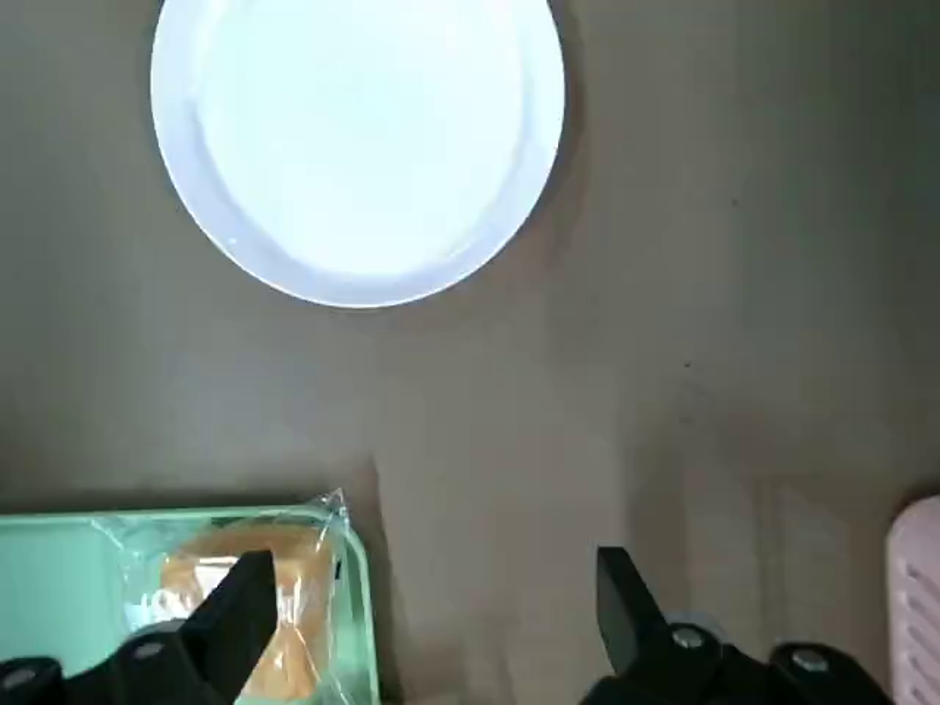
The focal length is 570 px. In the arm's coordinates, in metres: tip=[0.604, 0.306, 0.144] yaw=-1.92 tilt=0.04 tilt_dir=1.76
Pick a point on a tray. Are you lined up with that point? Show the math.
Tray: at (60, 586)
Going straight down, the gripper lands at: (466, 423)
Error right in the picture ≈ -0.224 m
Error up in the picture ≈ -0.091 m
Picture right, in the arm's axes = (cos(yaw), sin(yaw)) = (cos(-1.92), sin(-1.92)) = (-0.342, -0.940)
Picture up, in the arm's axes = (-sin(yaw), cos(yaw)) = (0.940, -0.342)
Move = error right × picture right + error up × picture up = -0.224 × (-0.342, -0.940) + (-0.091) × (0.940, -0.342) = (-0.009, 0.242) m
Target = tip + move = (0.604, 0.306) + (-0.009, 0.242) = (0.595, 0.548) m
Length of the move = √((-0.009)² + 0.242²) = 0.242 m
Lined up (within 0.02 m)? 0.242 ≥ 0.02, so no
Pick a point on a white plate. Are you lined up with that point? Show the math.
White plate: at (360, 147)
Going straight down, the gripper lands at: (466, 423)
Error right in the picture ≈ -0.048 m
Error up in the picture ≈ 0.137 m
Picture right, in the arm's axes = (cos(yaw), sin(yaw)) = (cos(-1.92), sin(-1.92)) = (-0.342, -0.940)
Picture up, in the arm's axes = (-sin(yaw), cos(yaw)) = (0.940, -0.342)
Move = error right × picture right + error up × picture up = -0.048 × (-0.342, -0.940) + 0.137 × (0.940, -0.342) = (0.145, -0.002) m
Target = tip + move = (0.604, 0.306) + (0.145, -0.002) = (0.749, 0.304) m
Length of the move = √(0.145² + (-0.002)²) = 0.145 m
Lined up (within 0.02 m)? 0.145 ≥ 0.02, so no
